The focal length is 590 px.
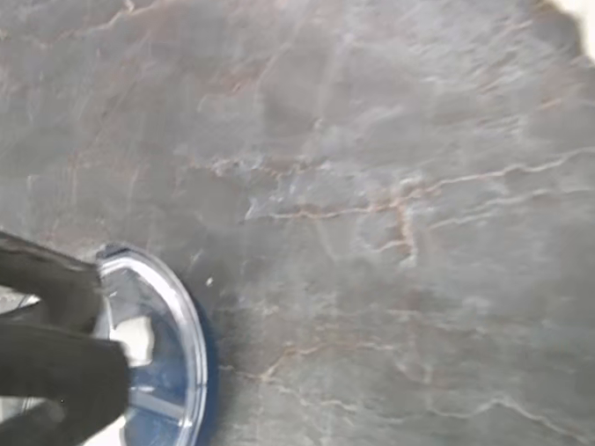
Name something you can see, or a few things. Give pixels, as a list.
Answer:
- cells (146, 394)

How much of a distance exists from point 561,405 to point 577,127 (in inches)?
2.36

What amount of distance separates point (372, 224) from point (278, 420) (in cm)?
5.4

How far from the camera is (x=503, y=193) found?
15.0 cm

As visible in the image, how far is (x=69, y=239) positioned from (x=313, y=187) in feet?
0.292

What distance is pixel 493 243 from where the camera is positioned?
14.8cm

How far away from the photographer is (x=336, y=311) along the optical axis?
157 millimetres

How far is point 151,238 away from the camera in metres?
0.184

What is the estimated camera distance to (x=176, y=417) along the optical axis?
0.157 meters

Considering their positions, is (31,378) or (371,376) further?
(371,376)

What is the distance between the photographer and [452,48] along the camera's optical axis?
0.164 metres

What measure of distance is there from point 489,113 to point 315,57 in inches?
2.08

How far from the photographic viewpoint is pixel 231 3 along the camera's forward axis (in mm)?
196

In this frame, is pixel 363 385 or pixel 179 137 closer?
pixel 363 385

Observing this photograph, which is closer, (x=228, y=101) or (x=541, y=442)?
(x=541, y=442)

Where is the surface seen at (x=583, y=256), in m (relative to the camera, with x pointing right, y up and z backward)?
(0.063, -0.007, -0.140)

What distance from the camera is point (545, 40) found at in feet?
0.511

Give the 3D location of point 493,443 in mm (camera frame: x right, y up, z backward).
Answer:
(43, -46, -136)
